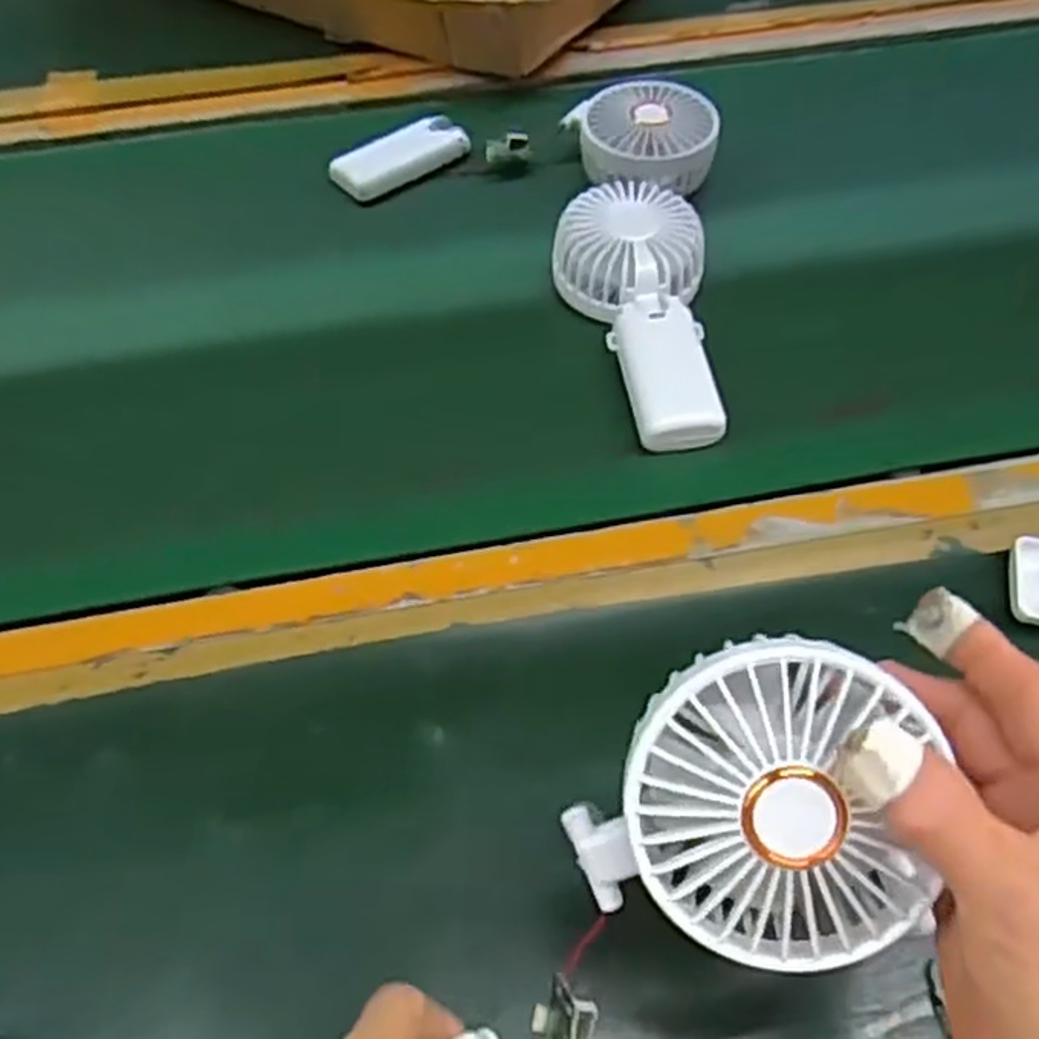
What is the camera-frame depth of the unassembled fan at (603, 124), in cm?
64.7
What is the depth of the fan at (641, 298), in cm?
54.7
